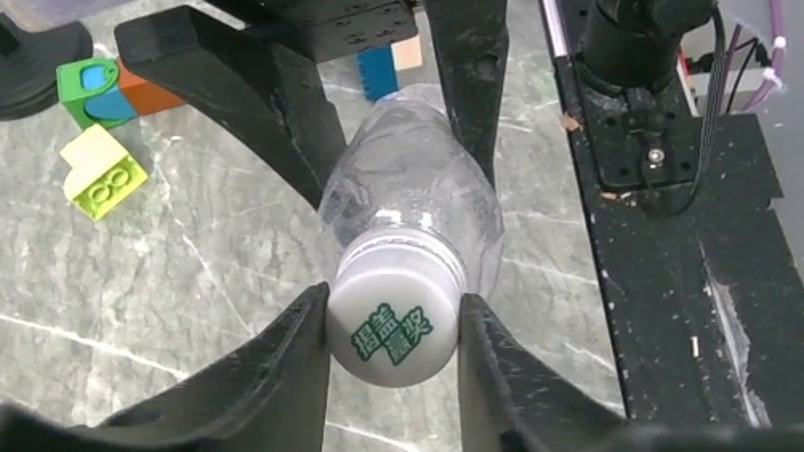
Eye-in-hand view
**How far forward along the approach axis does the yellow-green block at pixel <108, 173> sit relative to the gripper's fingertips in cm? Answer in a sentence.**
Measured along the approach axis, the fingertips are short of the yellow-green block at pixel <108, 173> by 21.4 centimeters.

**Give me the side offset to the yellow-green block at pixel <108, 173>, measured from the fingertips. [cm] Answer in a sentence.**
Lining my fingers up with the yellow-green block at pixel <108, 173> takes a sideways move of 21.0 centimeters to the left.

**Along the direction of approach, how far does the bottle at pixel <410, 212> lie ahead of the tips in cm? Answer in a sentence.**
Moving straight along its axis, the tool tip reaches the level of the bottle at pixel <410, 212> after 2.4 centimeters.

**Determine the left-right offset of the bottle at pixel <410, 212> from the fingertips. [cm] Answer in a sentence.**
To line the gripper up with the bottle at pixel <410, 212>, it needs to move 0.2 centimeters to the right.

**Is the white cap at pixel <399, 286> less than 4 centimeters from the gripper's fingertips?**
yes

